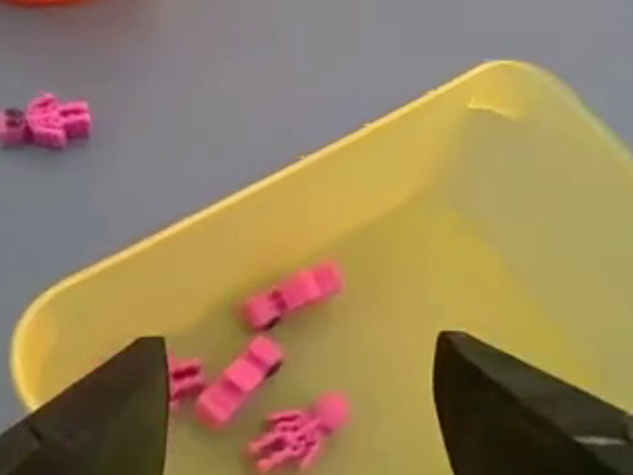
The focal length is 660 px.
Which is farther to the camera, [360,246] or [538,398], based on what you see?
[360,246]

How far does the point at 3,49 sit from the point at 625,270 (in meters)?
0.243

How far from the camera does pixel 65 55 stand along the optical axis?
261mm

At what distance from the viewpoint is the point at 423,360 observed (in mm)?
236

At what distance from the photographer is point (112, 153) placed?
9.65 inches

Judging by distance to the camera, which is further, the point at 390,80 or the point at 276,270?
the point at 390,80

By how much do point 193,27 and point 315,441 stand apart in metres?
0.180

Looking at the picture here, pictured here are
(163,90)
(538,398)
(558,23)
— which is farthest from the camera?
(558,23)

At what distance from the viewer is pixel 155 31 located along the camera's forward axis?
279 mm

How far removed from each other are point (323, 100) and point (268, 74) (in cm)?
2.6

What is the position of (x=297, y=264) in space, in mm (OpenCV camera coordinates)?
(-7, 10, 237)

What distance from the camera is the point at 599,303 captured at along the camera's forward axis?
9.55 inches

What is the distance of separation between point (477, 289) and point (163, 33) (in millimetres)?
165

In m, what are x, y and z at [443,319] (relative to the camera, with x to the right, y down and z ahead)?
(0.045, 0.030, 0.245)

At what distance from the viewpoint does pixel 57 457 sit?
63 millimetres

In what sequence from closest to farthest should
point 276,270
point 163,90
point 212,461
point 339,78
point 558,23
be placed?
point 212,461
point 276,270
point 163,90
point 339,78
point 558,23

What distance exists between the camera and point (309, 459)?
0.672 ft

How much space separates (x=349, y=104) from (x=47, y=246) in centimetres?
13.7

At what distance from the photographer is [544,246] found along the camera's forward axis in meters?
0.249

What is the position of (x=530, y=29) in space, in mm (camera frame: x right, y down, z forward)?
(101, -99, 335)

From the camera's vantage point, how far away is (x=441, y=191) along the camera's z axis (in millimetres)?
264

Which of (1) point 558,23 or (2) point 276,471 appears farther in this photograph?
(1) point 558,23

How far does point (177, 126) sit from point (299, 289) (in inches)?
3.39
